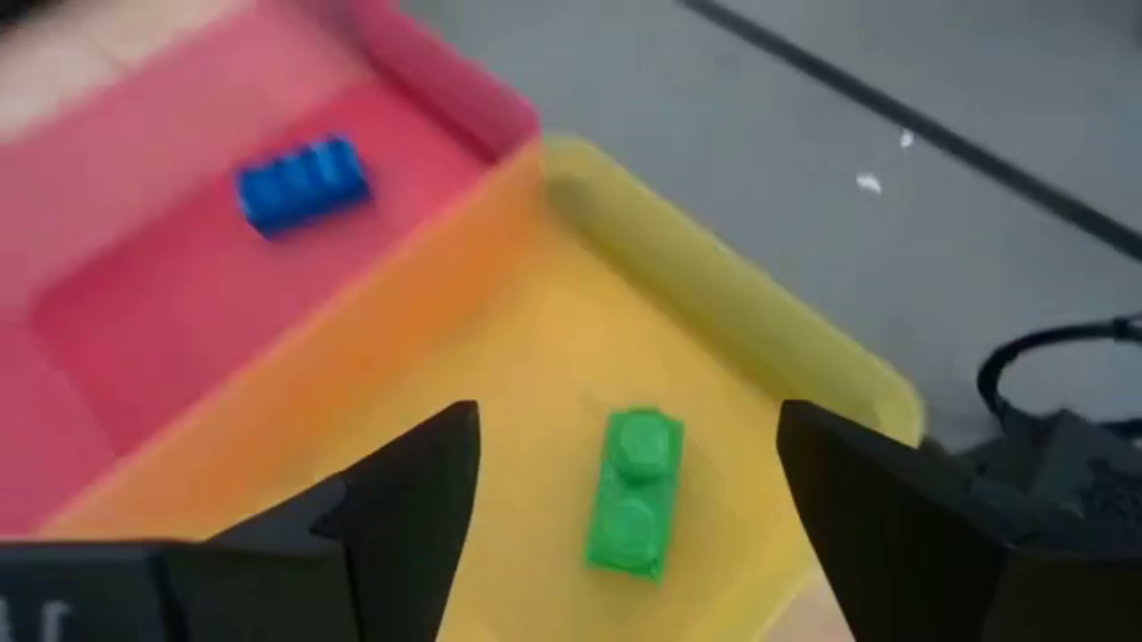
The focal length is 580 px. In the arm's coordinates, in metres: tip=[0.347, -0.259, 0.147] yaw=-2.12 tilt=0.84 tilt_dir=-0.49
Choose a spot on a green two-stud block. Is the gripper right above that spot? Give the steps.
Green two-stud block: pixel (628, 537)
Going straight down, the gripper lands at: (624, 515)
Offset right in the picture: about 0.001 m
Offset up in the picture: about -0.008 m
Picture right, in the arm's axes = (cos(yaw), sin(yaw)) = (cos(-2.12), sin(-2.12)) = (-0.522, -0.853)
Picture up, in the arm's axes = (-sin(yaw), cos(yaw)) = (0.853, -0.522)
Move = offset right * picture right + offset up * picture up = 0.001 * (-0.522, -0.853) + (-0.008) * (0.853, -0.522) = (-0.007, 0.003) m
New position = tip + move = (0.347, -0.259) + (-0.007, 0.003) = (0.340, -0.256) m
Length of the move = sqrt((-0.007)^2 + 0.003^2) = 0.008 m
Lined up (within 0.02 m)? 0.008 < 0.02, so yes
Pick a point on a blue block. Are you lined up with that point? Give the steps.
Blue block: pixel (311, 184)
Going straight down, the gripper lands at: (624, 515)
Offset right in the picture: about -0.155 m
Offset up in the picture: about 0.168 m
Picture right, in the arm's axes = (cos(yaw), sin(yaw)) = (cos(-2.12), sin(-2.12)) = (-0.522, -0.853)
Picture up, in the arm's axes = (-sin(yaw), cos(yaw)) = (0.853, -0.522)
Move = offset right * picture right + offset up * picture up = -0.155 * (-0.522, -0.853) + 0.168 * (0.853, -0.522) = (0.224, 0.045) m
New position = tip + move = (0.347, -0.259) + (0.224, 0.045) = (0.571, -0.214) m
Length of the move = sqrt(0.224^2 + 0.045^2) = 0.228 m
Lined up (within 0.02 m)? 0.228 >= 0.02, so no
